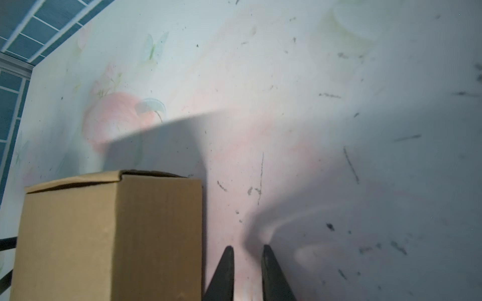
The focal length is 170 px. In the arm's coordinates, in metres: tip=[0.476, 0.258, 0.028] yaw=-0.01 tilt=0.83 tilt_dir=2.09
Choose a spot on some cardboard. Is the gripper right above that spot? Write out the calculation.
Cardboard: at (109, 241)
Going straight down, the gripper lands at: (251, 249)
Error right in the picture ≈ -0.043 m
Error up in the picture ≈ 0.012 m
Picture right, in the arm's axes = (cos(yaw), sin(yaw)) = (cos(-0.01), sin(-0.01)) = (1.000, -0.010)
Picture up, in the arm's axes = (-sin(yaw), cos(yaw)) = (0.010, 1.000)
Move = error right · picture right + error up · picture up = -0.043 · (1.000, -0.010) + 0.012 · (0.010, 1.000) = (-0.043, 0.012) m
Target = tip + move = (0.476, 0.258) + (-0.043, 0.012) = (0.433, 0.270) m
Length of the move = √((-0.043)² + 0.012²) = 0.045 m
Lined up (within 0.02 m)? 0.045 ≥ 0.02, so no
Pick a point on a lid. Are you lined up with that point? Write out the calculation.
Lid: at (108, 177)
Going straight down, the gripper lands at: (251, 249)
Error right in the picture ≈ -0.046 m
Error up in the picture ≈ 0.039 m
Picture right, in the arm's axes = (cos(yaw), sin(yaw)) = (cos(-0.01), sin(-0.01)) = (1.000, -0.010)
Picture up, in the arm's axes = (-sin(yaw), cos(yaw)) = (0.010, 1.000)
Move = error right · picture right + error up · picture up = -0.046 · (1.000, -0.010) + 0.039 · (0.010, 1.000) = (-0.046, 0.039) m
Target = tip + move = (0.476, 0.258) + (-0.046, 0.039) = (0.430, 0.297) m
Length of the move = √((-0.046)² + 0.039²) = 0.060 m
Lined up (within 0.02 m)? 0.060 ≥ 0.02, so no
